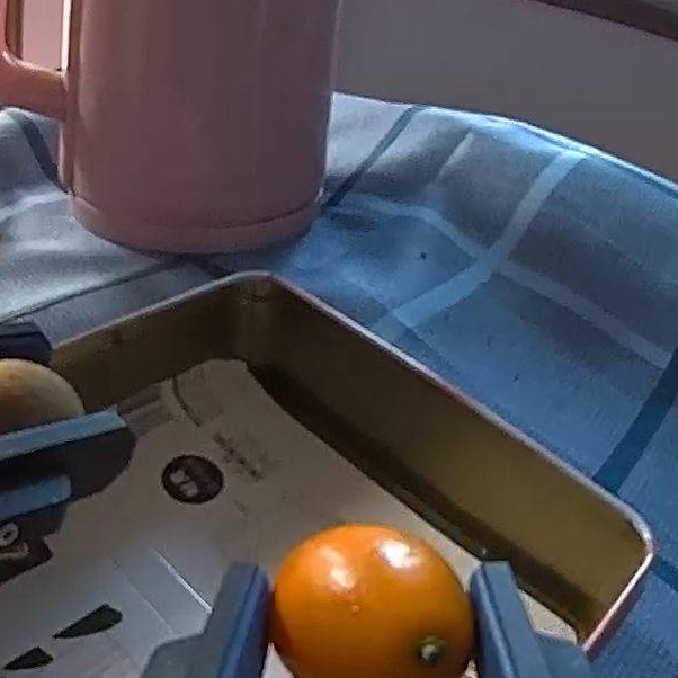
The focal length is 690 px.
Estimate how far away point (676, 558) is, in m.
0.21
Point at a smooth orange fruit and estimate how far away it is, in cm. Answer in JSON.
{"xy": [373, 631], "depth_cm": 10.0}
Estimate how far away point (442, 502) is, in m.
0.21
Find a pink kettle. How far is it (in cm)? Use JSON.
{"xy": [192, 91], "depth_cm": 27.2}
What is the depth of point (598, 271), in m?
0.31
